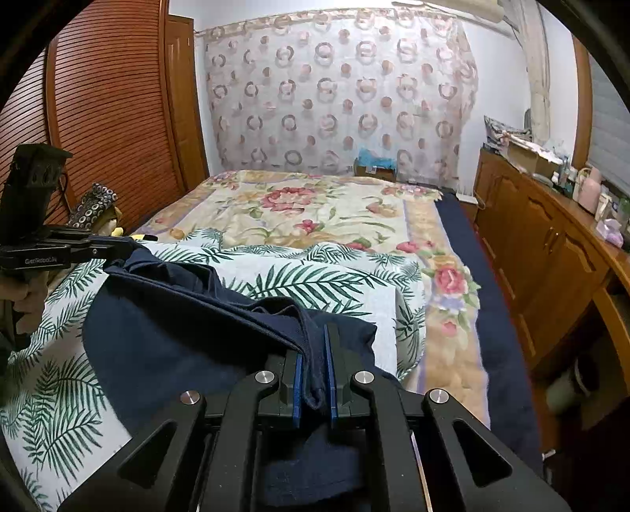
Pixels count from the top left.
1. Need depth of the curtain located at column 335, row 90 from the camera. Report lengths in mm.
Roughly 1485 mm
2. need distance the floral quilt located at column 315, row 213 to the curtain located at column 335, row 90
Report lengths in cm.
Roughly 126.0 cm
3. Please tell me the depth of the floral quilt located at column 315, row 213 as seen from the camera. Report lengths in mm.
Roughly 975 mm
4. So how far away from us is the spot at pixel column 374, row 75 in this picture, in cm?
Roughly 134.0 cm
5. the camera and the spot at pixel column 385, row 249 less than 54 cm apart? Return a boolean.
False
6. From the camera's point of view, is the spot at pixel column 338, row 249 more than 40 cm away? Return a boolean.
True
